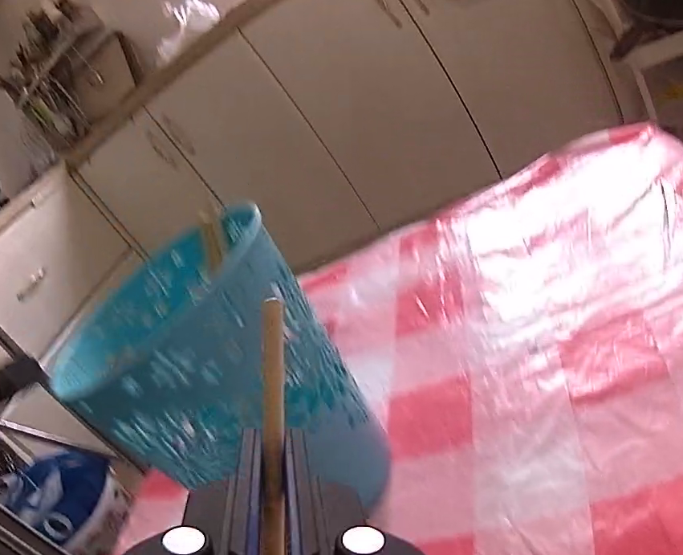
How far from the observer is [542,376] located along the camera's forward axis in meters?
0.259

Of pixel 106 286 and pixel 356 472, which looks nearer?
pixel 356 472

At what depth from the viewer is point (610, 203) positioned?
1.087 feet

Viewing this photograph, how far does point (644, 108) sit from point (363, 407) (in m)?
1.032

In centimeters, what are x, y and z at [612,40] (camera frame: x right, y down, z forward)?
(62.1, -53.6, 89.4)

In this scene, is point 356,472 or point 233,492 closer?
point 233,492

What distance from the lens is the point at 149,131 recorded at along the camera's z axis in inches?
51.01

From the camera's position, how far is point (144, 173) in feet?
4.534

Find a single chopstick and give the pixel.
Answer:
[272, 397]

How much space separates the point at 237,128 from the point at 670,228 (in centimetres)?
116.1

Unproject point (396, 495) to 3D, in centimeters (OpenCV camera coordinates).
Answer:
(3.3, 11.8, 25.0)

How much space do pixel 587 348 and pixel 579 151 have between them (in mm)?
224

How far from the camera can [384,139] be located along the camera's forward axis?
122.1 centimetres

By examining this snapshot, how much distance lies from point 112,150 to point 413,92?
0.888 metres

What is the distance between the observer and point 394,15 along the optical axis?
102.5 cm

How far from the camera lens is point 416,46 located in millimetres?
1061

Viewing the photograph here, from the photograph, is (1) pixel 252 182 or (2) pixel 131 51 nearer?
(1) pixel 252 182

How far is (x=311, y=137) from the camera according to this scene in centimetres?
125.2
